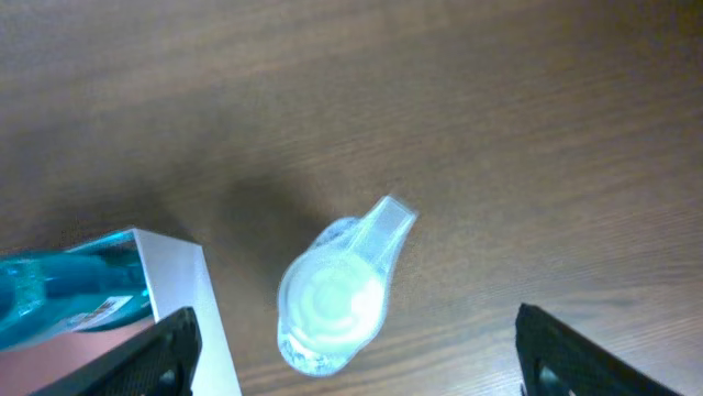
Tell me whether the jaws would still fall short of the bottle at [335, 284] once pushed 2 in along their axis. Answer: no
